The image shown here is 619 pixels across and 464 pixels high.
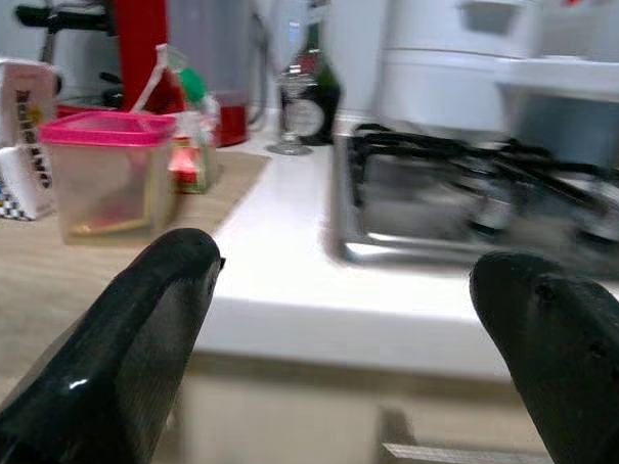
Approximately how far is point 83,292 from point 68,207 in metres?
0.06

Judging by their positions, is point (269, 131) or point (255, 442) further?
point (269, 131)

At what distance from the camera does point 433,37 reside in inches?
17.58

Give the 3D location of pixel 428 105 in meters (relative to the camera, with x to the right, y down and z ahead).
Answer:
(0.134, -0.143, 0.467)

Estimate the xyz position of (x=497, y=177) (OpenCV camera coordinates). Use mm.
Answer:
(171, -50, 377)

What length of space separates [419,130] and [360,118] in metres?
0.21

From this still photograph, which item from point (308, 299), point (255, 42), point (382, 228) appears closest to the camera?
point (308, 299)

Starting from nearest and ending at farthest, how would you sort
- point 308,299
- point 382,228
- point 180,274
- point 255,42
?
point 180,274
point 308,299
point 382,228
point 255,42

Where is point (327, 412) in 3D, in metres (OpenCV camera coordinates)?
(0.010, 0.104, 0.241)

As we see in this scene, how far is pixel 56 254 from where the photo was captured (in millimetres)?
224

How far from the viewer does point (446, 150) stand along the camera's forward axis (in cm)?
48.0

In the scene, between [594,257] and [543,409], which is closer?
[543,409]

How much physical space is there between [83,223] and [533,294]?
0.761 ft

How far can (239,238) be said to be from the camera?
26.8cm

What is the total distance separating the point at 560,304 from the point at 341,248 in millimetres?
181

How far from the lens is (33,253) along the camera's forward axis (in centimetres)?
22.2

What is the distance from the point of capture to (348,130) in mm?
649

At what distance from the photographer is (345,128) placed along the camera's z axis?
650 millimetres

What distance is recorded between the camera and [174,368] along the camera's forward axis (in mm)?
80

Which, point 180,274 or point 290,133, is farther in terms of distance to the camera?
point 290,133

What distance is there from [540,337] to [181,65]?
331 millimetres

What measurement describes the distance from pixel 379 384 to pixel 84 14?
56.3 centimetres

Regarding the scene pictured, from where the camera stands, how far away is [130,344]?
0.198 ft
